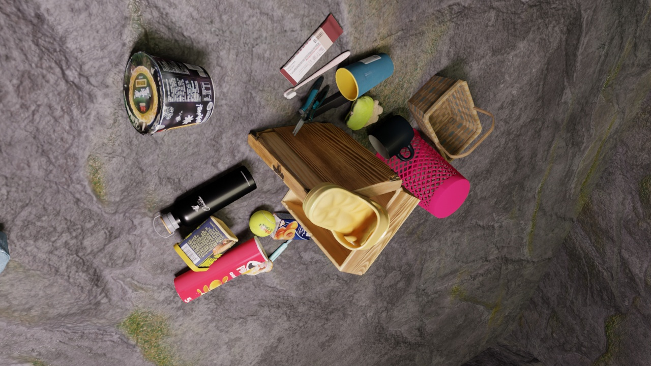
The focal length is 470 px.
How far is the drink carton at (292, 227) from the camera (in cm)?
124.6
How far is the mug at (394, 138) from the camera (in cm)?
123.5
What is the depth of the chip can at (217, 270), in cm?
113.8
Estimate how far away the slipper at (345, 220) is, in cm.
88.5
